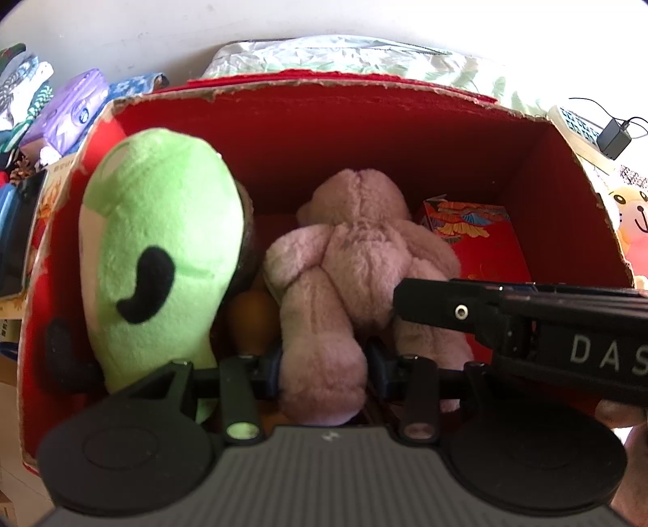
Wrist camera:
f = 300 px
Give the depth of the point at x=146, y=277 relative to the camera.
0.081 m
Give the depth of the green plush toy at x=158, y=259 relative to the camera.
0.083 m
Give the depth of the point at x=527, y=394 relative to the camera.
0.069 m
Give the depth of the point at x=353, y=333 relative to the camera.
0.131 m
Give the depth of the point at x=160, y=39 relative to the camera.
0.365 m
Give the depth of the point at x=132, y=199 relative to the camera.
0.079 m
